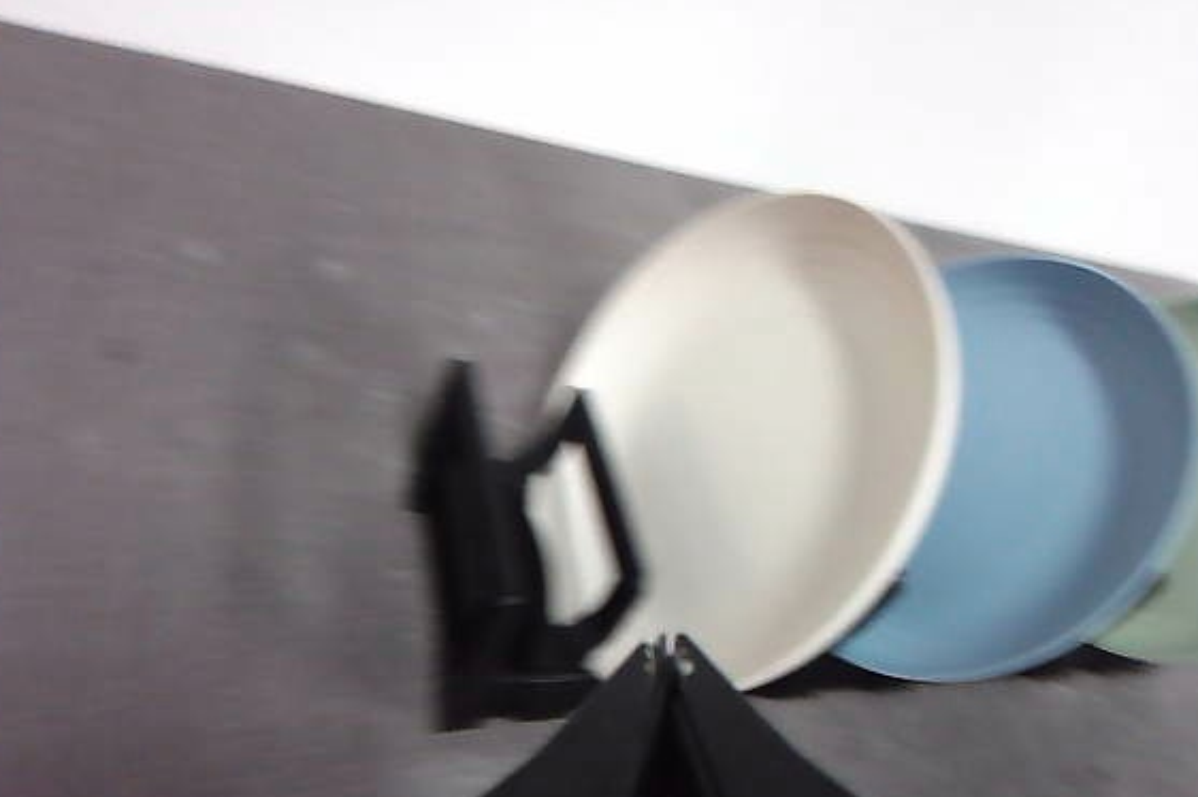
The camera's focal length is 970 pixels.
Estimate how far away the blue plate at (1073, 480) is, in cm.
41.0
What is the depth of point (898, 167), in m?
0.82
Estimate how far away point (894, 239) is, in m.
0.36
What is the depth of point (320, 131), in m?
0.63
